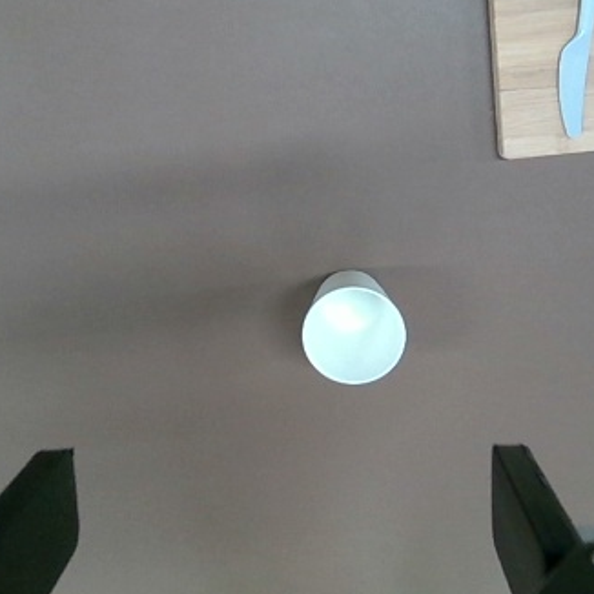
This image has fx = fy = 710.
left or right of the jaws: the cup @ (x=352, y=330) right
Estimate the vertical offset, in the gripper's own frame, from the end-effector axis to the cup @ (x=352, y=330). 3.2 inches down
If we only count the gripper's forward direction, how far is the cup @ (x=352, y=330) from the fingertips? 14.5 inches
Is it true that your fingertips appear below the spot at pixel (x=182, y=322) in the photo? yes
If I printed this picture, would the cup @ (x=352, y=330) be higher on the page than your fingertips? yes
